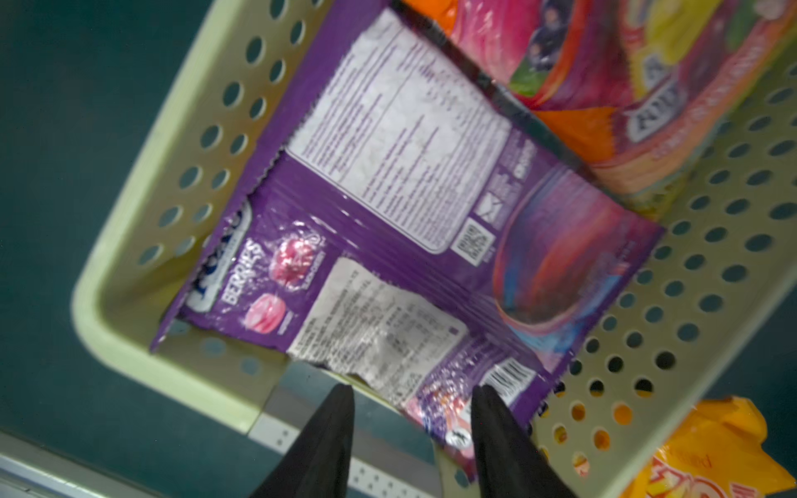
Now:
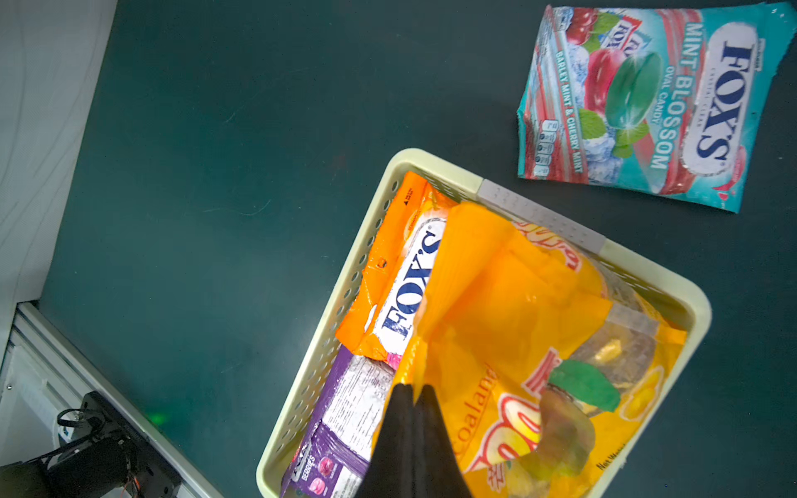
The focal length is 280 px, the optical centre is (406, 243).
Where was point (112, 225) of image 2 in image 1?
out of view
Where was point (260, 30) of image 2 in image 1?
out of view
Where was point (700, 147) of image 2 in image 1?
out of view
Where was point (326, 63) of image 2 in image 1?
out of view
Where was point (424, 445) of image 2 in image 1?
on the gripper
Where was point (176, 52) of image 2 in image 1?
out of view
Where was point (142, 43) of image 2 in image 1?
out of view
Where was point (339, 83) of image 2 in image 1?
out of view
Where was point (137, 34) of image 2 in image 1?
out of view
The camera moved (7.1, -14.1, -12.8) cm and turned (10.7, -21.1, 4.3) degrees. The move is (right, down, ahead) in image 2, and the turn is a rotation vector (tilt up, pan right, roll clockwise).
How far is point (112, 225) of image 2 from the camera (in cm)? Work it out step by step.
In image 1: out of view, so can't triangulate
Estimated depth ~ 41.5 cm
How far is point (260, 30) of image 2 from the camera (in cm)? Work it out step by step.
In image 1: out of view, so can't triangulate
Estimated depth ~ 34.0 cm
